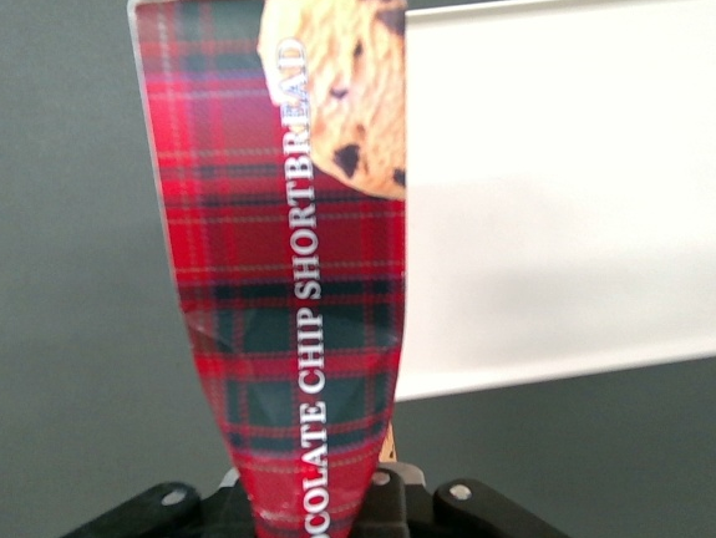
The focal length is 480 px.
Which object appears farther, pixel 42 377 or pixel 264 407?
pixel 42 377

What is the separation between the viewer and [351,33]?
6.6 centimetres

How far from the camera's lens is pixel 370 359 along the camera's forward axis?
0.077 m

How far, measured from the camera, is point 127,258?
14.12 inches

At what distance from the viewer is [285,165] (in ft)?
0.228

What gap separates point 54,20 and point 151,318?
0.214 metres

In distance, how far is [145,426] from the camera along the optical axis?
14.96 inches

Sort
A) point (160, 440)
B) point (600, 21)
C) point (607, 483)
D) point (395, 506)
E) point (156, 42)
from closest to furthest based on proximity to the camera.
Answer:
1. point (156, 42)
2. point (395, 506)
3. point (600, 21)
4. point (160, 440)
5. point (607, 483)

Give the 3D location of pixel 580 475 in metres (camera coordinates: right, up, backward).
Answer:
(0.192, -0.177, -0.407)

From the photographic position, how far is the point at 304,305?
0.074m

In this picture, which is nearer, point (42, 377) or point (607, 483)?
point (42, 377)

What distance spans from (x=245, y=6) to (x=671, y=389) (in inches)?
17.95

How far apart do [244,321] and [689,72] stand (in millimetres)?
418

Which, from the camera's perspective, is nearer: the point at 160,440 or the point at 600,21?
the point at 600,21

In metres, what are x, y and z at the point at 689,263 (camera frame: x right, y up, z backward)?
(0.266, 0.004, -0.382)

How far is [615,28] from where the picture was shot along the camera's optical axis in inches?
13.84

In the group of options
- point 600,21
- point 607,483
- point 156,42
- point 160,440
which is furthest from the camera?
point 607,483

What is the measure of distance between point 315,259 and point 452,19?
331 mm

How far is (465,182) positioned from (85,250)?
0.938 feet

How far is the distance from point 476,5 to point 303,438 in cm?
35.3

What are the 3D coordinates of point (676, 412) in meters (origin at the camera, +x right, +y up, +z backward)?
(0.271, -0.122, -0.402)

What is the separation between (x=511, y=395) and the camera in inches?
15.49

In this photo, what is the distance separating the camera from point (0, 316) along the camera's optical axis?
0.360 m
